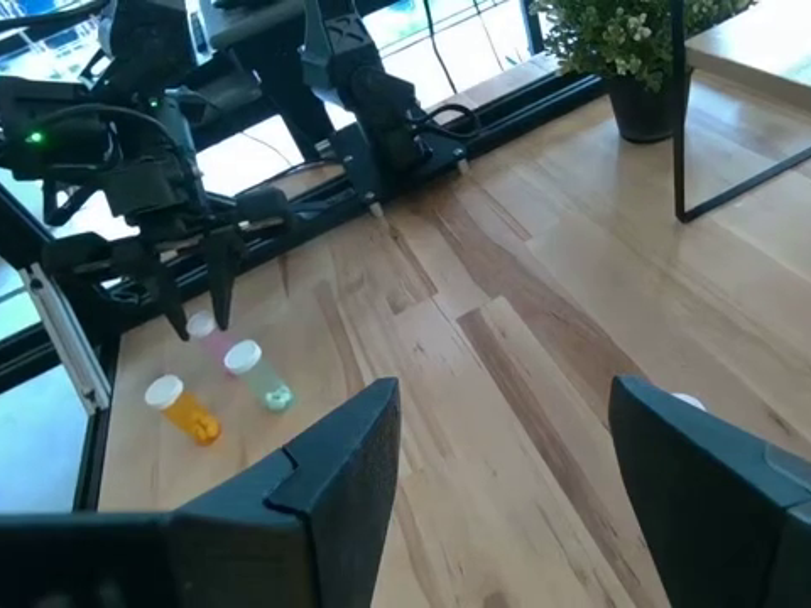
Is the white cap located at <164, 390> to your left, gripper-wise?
Yep.

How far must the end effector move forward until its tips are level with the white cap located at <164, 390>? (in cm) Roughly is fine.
26

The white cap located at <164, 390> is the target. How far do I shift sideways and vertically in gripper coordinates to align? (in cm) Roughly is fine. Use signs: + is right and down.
-23, 15

